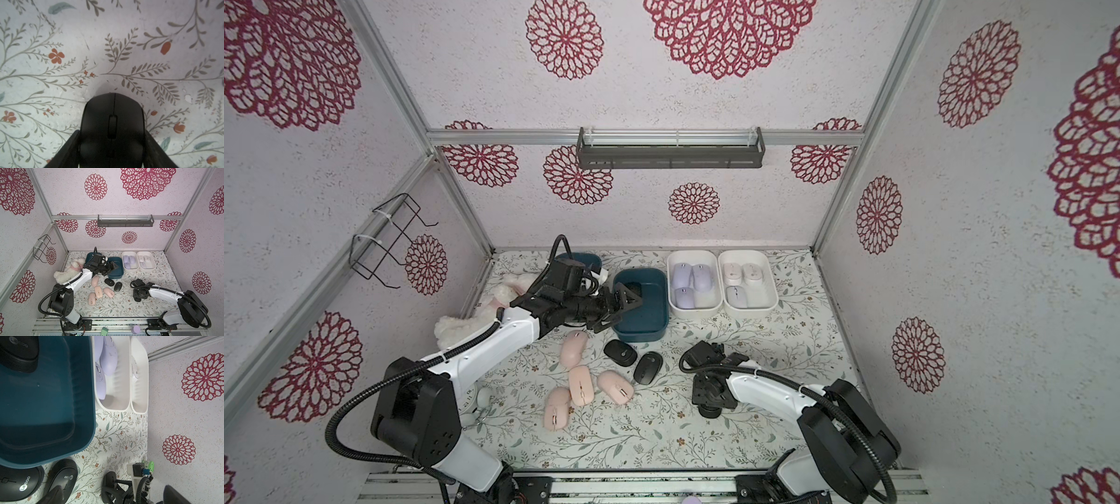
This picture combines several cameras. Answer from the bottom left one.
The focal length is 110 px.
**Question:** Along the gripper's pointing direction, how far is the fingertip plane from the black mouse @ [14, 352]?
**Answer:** about 12.1 centimeters

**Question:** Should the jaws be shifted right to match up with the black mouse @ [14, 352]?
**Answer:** no

